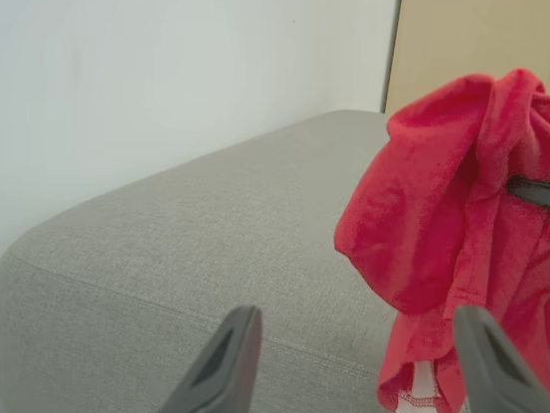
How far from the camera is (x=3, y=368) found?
55.9 centimetres

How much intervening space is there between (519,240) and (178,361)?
12.41 inches

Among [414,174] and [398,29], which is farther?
[398,29]

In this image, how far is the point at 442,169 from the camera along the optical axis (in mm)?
242

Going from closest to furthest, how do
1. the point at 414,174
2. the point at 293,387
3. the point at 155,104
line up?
the point at 414,174 → the point at 293,387 → the point at 155,104

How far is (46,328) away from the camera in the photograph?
1.657 ft

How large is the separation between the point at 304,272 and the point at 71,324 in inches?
8.91

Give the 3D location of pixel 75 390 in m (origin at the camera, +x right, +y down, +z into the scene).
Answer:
(-0.196, 0.183, 0.507)

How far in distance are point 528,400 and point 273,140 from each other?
0.836 m

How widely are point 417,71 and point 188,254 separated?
4.294 ft

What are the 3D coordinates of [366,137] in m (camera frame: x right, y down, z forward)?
(0.170, -0.129, 0.906)

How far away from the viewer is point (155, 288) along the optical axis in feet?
1.542

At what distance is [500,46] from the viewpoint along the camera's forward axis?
1464 millimetres

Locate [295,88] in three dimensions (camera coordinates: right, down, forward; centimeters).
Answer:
(4.9, -26.1, 111.4)

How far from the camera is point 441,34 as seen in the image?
1514mm

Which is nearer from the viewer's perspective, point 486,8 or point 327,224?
point 327,224

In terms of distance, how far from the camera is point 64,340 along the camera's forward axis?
1.628ft

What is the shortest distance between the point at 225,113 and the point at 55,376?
1.783 ft

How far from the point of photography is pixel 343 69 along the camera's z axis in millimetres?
1304

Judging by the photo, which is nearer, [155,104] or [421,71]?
[155,104]

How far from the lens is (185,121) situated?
84.2 cm

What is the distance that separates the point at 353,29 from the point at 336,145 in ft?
1.897

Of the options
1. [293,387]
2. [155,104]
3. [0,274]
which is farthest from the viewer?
[155,104]
